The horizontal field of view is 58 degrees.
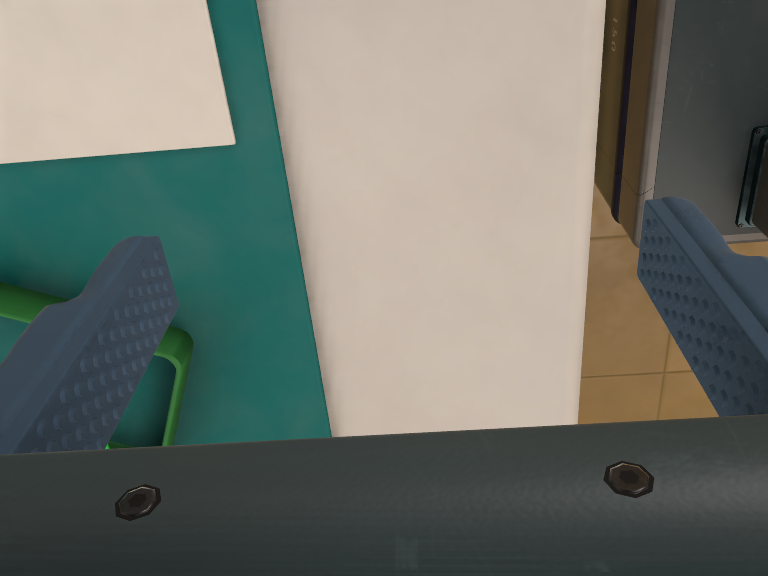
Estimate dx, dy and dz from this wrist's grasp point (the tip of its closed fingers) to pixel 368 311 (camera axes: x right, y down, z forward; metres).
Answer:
(-0.012, 0.021, 0.211)

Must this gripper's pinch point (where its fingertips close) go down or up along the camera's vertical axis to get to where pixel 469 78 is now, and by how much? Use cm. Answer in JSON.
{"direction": "up", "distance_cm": 8.6}

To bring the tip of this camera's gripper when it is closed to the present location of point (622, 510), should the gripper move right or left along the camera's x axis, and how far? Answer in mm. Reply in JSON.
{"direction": "right", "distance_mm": 19}

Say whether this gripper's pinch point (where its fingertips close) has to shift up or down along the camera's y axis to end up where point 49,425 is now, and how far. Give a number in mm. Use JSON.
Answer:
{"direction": "down", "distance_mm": 30}

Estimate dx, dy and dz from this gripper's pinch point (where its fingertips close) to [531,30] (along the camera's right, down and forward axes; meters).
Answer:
(0.060, -0.103, 0.135)

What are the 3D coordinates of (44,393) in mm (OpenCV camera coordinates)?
(-55, 17, 113)

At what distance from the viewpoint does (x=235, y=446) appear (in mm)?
78

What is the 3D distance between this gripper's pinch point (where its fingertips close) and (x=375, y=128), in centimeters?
17.2

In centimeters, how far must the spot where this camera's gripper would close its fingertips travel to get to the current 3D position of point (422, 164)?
17.6

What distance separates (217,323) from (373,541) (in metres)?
0.321

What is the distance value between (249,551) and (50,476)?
0.027 m

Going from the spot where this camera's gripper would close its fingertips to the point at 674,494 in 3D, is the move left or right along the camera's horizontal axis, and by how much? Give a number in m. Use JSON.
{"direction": "right", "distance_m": 0.024}

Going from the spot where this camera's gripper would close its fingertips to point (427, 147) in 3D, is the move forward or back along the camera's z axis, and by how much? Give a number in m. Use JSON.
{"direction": "forward", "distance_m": 0.163}

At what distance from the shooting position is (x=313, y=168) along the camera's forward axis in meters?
0.333

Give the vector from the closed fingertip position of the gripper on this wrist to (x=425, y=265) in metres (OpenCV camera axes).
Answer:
(0.018, -0.004, 0.195)

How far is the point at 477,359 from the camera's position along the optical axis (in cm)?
38.9

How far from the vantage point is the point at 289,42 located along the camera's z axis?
0.303m

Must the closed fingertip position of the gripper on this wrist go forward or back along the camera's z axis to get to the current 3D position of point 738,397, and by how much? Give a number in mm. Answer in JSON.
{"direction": "back", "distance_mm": 51}

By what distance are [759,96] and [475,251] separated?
24.75 inches

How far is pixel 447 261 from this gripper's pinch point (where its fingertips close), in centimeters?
19.6
